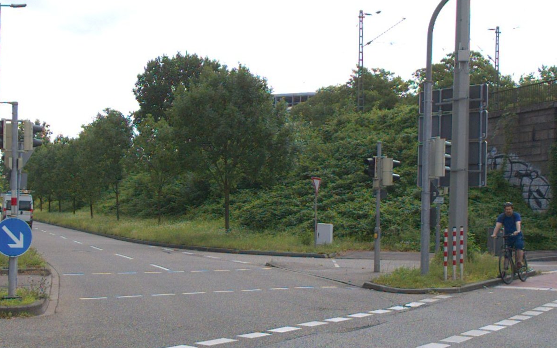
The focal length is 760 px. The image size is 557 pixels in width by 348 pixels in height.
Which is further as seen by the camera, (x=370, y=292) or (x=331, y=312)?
(x=370, y=292)

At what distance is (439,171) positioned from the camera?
71.8 ft

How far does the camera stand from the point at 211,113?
37.7 meters

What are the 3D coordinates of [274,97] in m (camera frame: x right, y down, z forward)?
(-0.22, -3.67, 38.18)

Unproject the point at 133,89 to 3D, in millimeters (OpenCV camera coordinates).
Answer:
(-13628, -7599, 71245)

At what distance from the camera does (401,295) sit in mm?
14838

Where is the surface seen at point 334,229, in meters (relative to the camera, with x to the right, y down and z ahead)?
(2.56, 2.45, 35.10)

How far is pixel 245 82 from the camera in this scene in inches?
1492

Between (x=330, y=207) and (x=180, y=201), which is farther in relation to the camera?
(x=180, y=201)

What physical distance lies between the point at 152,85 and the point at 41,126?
55.6m

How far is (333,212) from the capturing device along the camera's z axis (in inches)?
1454

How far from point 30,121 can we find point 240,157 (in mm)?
21792

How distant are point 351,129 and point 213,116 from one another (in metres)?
12.6

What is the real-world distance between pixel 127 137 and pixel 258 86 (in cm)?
3011

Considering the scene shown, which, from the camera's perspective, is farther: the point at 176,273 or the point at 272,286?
the point at 176,273

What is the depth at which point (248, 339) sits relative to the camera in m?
9.22

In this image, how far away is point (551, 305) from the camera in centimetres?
1353

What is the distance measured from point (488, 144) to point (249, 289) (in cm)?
2798

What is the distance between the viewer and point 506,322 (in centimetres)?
1125

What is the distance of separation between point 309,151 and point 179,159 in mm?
11188

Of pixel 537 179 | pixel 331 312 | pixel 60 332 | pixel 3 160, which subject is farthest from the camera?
pixel 537 179

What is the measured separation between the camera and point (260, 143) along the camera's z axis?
125 ft

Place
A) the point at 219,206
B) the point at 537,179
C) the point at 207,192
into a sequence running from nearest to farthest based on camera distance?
the point at 537,179, the point at 219,206, the point at 207,192
